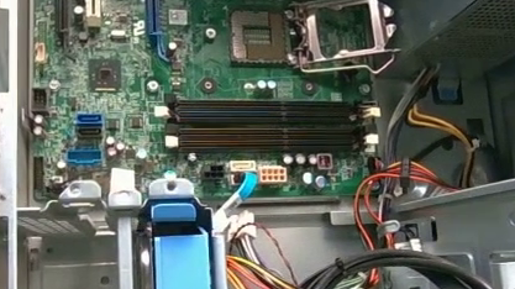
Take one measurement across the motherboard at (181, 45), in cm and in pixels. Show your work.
Physical size ≈ 24.2 cm
Edges: (33, 45), (369, 45)
Size in the image = 369 − 33 = 336 px
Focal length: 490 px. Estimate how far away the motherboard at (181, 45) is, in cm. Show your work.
Depth = focal length × physical size / size in the image = 490 × 24.2 / 336 = 35.3 cm
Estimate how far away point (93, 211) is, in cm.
21.5
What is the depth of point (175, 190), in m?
0.187
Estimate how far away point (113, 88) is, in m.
0.333
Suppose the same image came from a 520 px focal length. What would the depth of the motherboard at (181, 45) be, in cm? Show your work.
Depth = focal length × physical size / size in the image = 520 × 24.2 / 336 = 37.5 cm
